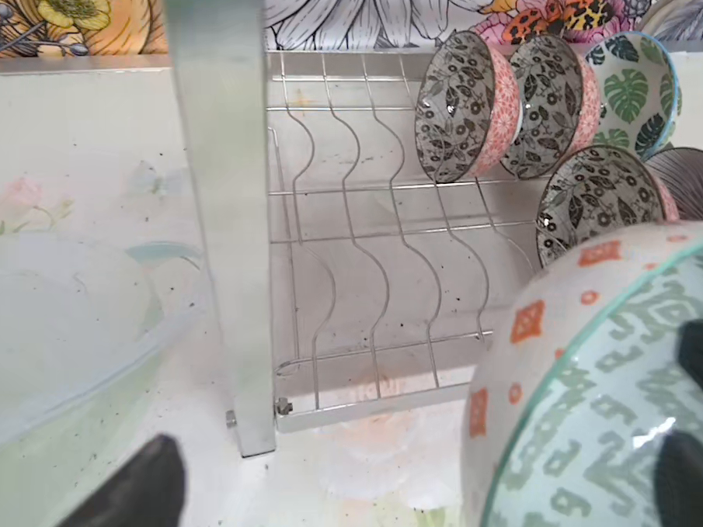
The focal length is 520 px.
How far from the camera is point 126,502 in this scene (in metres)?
0.09

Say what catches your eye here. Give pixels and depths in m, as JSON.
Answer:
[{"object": "dish rack", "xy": [366, 220], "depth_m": 0.401}]

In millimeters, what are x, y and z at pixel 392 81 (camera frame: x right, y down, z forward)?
(39, -161, 473)

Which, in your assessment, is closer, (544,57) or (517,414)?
(517,414)

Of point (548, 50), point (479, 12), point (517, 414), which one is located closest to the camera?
point (517, 414)

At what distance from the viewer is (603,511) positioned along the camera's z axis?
166mm

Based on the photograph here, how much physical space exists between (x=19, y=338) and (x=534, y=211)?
379 mm

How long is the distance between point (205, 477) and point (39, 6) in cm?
41.0

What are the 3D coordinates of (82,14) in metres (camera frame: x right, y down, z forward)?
(-0.249, -0.221, 0.501)

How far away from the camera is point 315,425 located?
0.37m

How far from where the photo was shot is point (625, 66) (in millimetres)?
441

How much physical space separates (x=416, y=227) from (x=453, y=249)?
3.2 centimetres

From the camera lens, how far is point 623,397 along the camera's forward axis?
0.16 meters

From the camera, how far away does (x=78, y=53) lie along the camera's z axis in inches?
21.08

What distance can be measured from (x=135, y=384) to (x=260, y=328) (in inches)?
7.47

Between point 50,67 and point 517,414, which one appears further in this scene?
point 50,67

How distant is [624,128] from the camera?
1.512 ft

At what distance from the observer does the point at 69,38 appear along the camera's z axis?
1.707 feet
